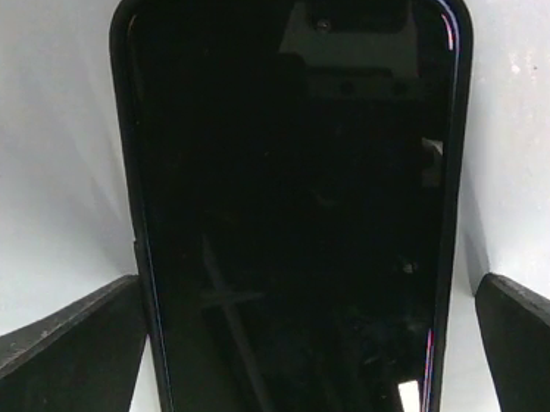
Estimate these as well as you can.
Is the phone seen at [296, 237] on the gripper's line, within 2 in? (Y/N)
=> Y
